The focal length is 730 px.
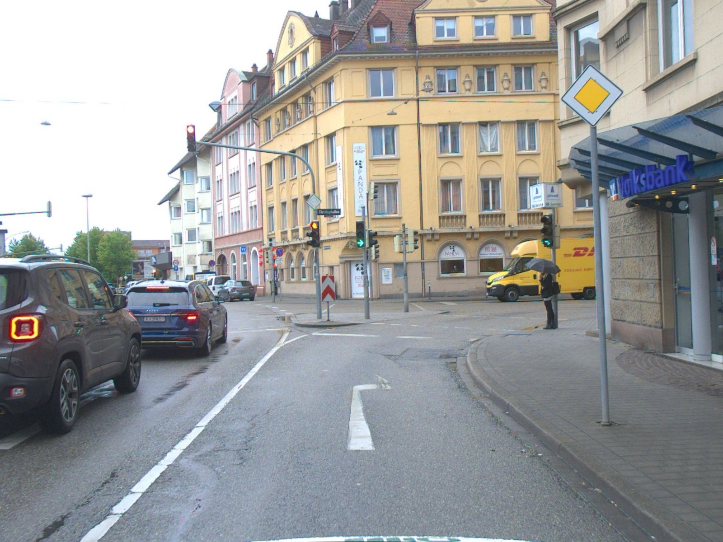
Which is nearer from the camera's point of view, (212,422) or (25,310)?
(25,310)

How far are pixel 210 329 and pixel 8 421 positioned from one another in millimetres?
6723

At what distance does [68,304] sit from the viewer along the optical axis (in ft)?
23.8

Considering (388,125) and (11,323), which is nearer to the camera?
(11,323)

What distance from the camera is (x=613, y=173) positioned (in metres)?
11.1

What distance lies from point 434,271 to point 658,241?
100 ft

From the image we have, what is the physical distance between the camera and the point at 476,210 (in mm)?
42726

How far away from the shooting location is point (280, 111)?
53294mm

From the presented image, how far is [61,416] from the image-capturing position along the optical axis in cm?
670

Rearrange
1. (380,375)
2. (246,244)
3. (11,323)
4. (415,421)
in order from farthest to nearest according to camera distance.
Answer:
1. (246,244)
2. (380,375)
3. (415,421)
4. (11,323)

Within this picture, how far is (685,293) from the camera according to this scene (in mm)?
12278

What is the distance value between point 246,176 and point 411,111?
22554mm

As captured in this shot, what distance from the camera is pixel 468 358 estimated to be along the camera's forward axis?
13.1 meters

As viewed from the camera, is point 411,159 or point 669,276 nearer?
point 669,276

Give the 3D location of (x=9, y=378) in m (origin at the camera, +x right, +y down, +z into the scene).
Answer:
(-3.11, 0.90, 6.46)

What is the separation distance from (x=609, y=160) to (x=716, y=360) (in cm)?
344

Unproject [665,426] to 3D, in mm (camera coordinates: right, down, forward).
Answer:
(2776, 1349, 6657)

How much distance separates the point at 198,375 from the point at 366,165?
32721 mm

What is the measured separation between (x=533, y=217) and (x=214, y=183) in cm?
3742

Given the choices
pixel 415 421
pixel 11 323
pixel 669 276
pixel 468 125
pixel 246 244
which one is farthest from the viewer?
pixel 246 244

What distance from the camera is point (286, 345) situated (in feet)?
51.1

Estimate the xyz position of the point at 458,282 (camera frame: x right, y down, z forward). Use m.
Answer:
(5.71, 0.67, 42.98)

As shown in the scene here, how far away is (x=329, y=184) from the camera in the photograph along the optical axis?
4542 centimetres
